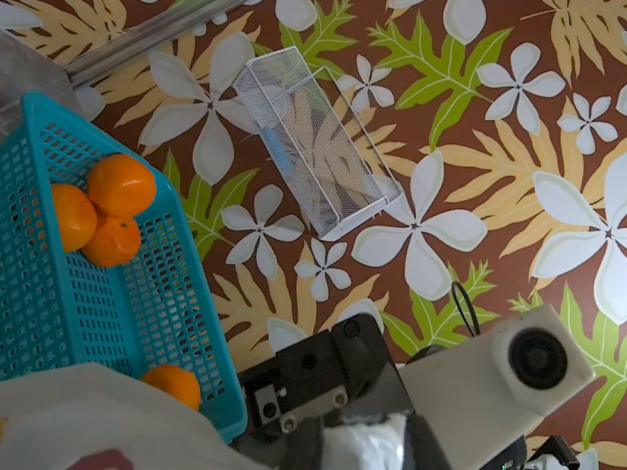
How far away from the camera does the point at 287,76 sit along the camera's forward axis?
2.346 feet

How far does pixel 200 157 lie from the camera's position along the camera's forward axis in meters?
0.77

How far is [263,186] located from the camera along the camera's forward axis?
0.75 meters

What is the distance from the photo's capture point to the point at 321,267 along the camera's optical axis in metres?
0.72

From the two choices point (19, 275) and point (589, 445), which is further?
point (589, 445)

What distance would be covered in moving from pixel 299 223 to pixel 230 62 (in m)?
0.31

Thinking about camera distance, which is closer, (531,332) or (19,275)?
(531,332)

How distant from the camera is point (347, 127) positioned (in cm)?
72.7

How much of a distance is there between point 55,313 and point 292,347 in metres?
0.25

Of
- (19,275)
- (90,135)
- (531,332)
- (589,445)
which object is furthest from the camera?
(589,445)

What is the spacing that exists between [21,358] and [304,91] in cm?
53.9

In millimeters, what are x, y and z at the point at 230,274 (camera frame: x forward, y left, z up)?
(751, 136, -60)

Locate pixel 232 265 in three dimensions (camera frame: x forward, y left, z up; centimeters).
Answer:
(75.0, 13.3, -4.5)

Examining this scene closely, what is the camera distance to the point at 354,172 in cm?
72.0

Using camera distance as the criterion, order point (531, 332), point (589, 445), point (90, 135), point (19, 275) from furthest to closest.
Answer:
point (589, 445)
point (90, 135)
point (19, 275)
point (531, 332)

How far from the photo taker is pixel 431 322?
68.8cm

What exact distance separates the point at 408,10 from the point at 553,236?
449 millimetres

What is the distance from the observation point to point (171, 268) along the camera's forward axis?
2.018 feet

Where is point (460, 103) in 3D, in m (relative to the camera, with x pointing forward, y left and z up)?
(0.696, -0.258, 0.216)

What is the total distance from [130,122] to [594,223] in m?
0.82

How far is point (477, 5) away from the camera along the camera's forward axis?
703mm

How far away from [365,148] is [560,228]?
0.35m
